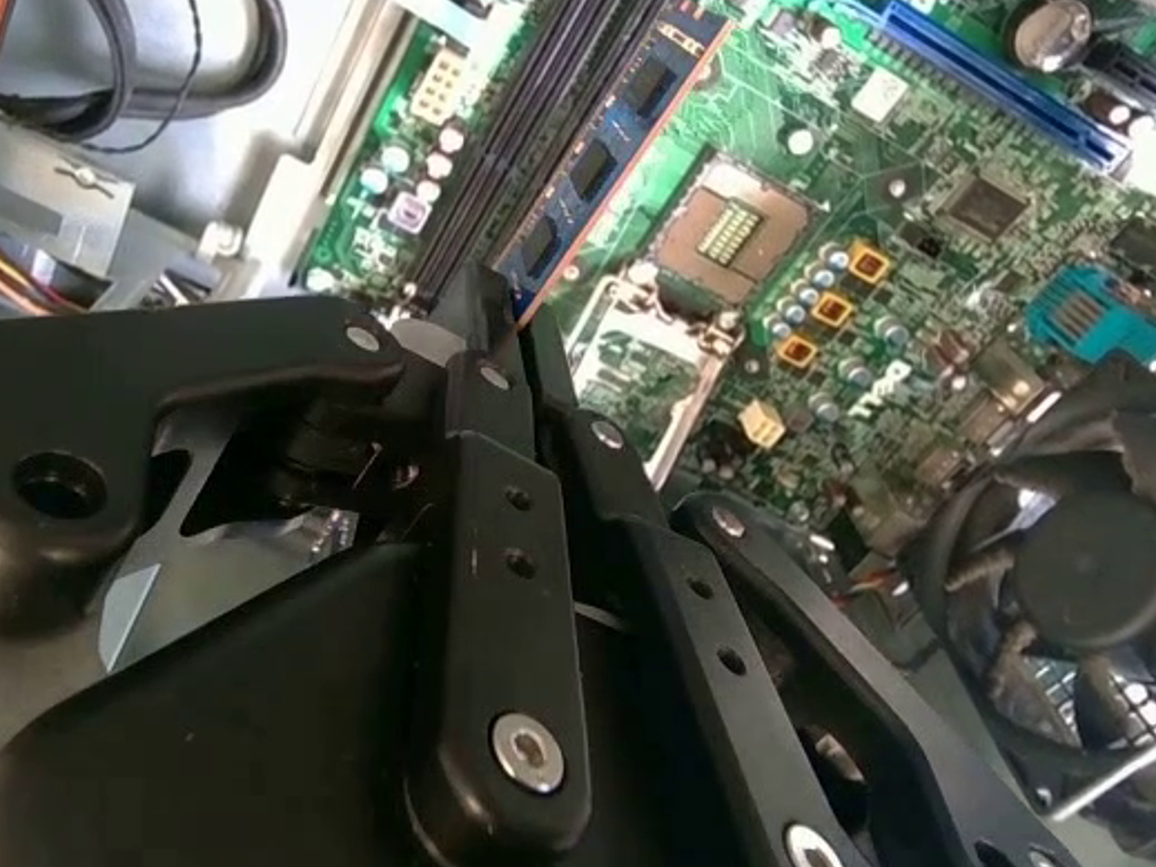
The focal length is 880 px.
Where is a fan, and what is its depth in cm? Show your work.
Pixel: (1045, 573)
Edge pixels: (1044, 417), (1044, 803)
Apparent span = 803 - 417 = 386 px
Actual span ~ 10.7 cm
Depth = focal length * actual span / apparent span = 880 * 10.7 / 386 = 24.4 cm
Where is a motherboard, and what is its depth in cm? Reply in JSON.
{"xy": [807, 94], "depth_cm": 26.6}
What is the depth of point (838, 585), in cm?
32.1
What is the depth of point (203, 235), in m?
0.287
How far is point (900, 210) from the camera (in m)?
0.283
